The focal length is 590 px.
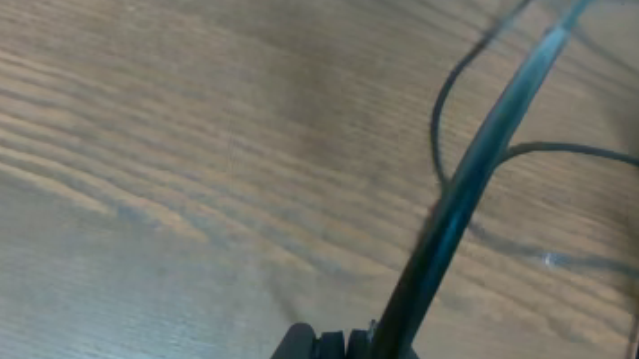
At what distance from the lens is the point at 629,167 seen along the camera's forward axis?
0.44 m

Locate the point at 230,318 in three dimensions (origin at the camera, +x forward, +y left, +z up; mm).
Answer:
(376, 56, -87)

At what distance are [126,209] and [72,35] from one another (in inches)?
4.82

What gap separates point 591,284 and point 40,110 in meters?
0.40

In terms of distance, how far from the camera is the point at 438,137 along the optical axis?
41.6 centimetres

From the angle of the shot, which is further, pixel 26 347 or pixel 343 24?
pixel 343 24

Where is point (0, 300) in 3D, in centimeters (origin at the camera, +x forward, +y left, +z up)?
(35.8, 19.0, -7.2)

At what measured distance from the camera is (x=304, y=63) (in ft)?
1.34

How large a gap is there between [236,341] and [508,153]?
23.1cm

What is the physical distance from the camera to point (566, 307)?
41.0 centimetres

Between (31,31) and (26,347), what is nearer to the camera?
(26,347)

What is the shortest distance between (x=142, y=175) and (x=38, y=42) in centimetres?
11.2

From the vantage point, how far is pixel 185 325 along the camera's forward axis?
1.219ft

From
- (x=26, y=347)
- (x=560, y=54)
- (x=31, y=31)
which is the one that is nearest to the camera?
(x=26, y=347)

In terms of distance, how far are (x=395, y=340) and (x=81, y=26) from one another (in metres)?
0.37

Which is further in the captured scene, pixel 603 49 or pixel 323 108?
pixel 603 49

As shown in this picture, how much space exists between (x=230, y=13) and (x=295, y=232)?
159mm

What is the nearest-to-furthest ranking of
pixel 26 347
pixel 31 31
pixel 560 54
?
pixel 26 347 < pixel 31 31 < pixel 560 54

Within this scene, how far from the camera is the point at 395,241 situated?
400 mm

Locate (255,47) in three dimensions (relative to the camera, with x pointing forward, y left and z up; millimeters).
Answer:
(406, 44, 93)

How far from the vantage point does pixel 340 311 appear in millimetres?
387

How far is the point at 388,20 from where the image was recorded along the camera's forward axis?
42.5 centimetres

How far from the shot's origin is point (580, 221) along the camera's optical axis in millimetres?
423
